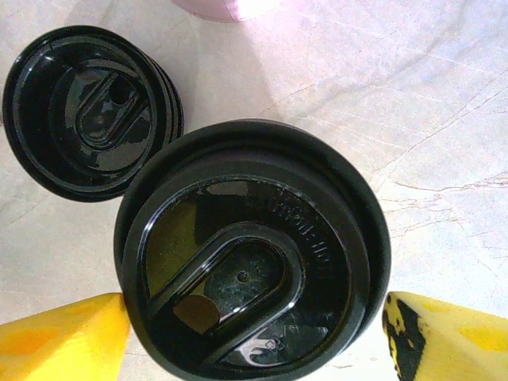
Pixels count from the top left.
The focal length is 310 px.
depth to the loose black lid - 7.0 inches.
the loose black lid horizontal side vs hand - Left.
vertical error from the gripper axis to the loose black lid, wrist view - Up: 1.4 inches.
